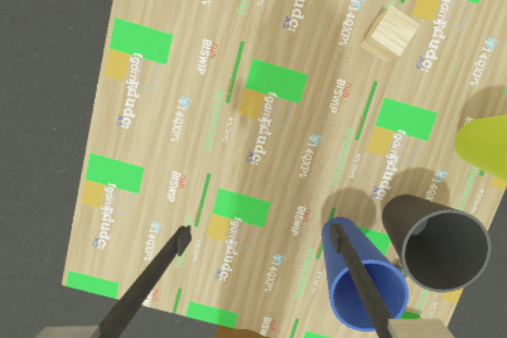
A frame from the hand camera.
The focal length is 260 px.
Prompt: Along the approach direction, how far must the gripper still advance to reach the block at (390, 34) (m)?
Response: 0.14 metres more.

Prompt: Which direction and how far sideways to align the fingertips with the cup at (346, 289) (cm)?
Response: Should be 8 centimetres right.

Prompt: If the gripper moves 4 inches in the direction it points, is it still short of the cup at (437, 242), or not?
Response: yes

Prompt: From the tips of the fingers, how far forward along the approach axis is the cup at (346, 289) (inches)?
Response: 4 inches along the approach axis.

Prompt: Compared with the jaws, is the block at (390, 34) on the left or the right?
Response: Confirmed: right.

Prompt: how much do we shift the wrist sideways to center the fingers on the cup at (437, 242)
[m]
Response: Approximately 0.20 metres right.

